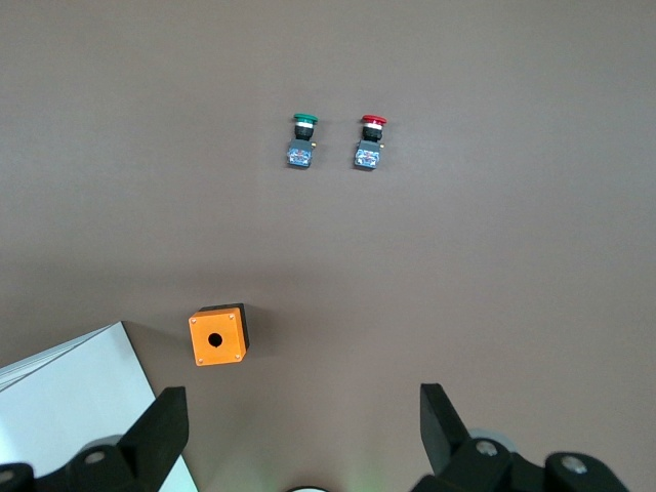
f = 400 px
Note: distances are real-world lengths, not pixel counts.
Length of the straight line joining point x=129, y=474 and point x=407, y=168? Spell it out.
five hundred ninety-three millimetres
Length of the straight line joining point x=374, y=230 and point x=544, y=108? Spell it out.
three hundred twenty-nine millimetres
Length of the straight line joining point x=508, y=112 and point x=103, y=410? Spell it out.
seven hundred forty-one millimetres
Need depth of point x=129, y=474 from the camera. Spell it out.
ninety-six millimetres
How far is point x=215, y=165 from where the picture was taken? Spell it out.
six hundred thirty-four millimetres
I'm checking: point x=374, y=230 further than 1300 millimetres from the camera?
no
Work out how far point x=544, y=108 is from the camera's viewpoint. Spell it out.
six hundred twenty millimetres
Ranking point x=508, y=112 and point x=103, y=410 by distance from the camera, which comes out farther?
point x=508, y=112
